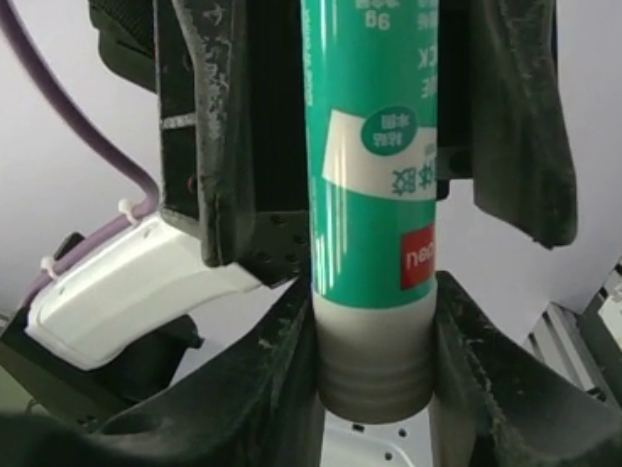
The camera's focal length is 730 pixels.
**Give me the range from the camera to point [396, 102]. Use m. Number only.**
0.097

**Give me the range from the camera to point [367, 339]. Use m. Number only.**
0.112

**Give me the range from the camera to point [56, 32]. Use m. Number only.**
0.716

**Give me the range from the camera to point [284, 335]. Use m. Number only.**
0.107

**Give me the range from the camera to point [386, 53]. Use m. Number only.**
0.095

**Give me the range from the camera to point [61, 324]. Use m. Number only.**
0.439

